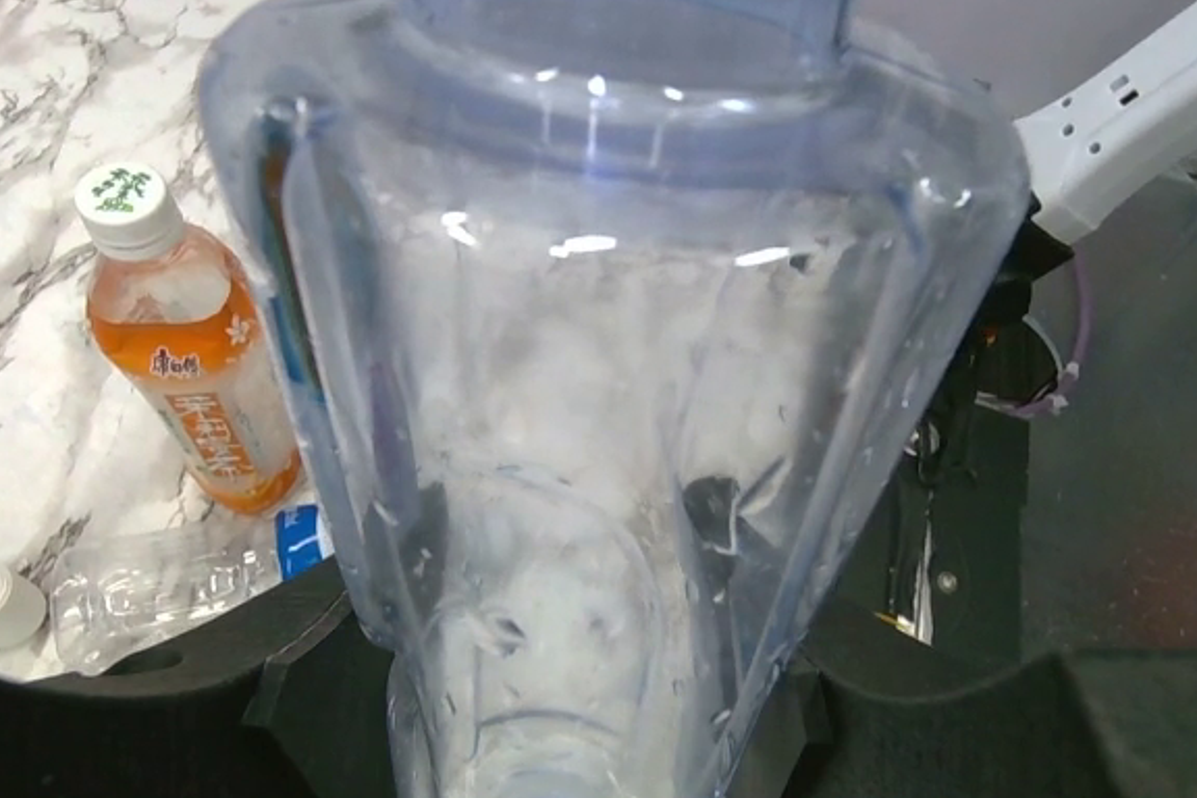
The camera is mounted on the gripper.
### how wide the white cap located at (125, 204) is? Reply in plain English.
In reality, the white cap located at (125, 204) is 2.9 cm wide.

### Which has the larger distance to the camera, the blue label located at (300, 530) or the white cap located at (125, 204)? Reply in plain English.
Between the blue label located at (300, 530) and the white cap located at (125, 204), the more distant from the lens is the blue label.

